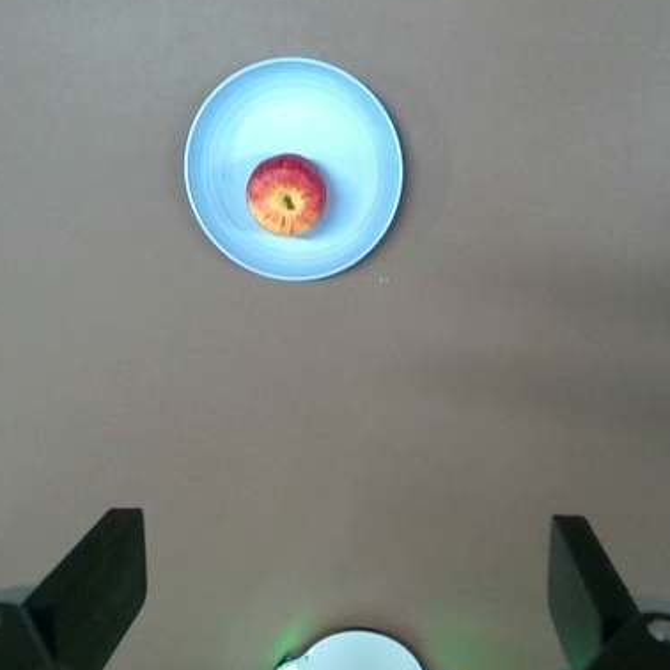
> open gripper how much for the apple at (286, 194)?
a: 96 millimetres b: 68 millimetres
b
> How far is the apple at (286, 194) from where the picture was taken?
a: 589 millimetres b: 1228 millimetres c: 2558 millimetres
a
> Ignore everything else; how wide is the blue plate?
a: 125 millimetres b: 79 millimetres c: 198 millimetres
c
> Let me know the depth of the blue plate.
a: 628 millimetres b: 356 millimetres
a
